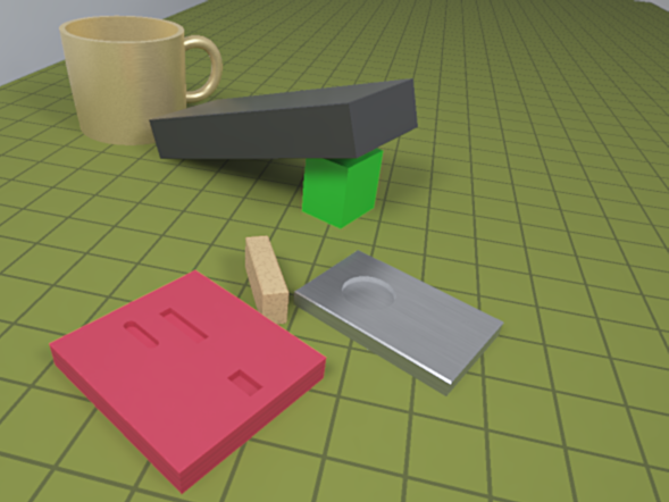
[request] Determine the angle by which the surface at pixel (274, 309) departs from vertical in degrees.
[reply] 0°
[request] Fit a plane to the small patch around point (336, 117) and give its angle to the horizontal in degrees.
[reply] 90°
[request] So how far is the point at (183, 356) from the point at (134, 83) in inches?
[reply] 10.4in
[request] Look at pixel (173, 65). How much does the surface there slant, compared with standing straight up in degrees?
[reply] 1°
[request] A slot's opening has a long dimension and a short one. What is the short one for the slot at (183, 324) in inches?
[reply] 0.3in
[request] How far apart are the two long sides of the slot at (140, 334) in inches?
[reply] 0.2in
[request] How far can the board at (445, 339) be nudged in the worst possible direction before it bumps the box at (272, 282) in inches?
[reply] 0.3in
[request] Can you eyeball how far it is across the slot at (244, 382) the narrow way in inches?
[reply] 0.3in
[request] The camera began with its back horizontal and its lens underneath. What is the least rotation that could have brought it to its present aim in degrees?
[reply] 57°
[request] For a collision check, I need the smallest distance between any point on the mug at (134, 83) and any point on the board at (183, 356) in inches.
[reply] 7.9in
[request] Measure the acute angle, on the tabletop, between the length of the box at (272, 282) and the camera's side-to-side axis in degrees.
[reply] 73°
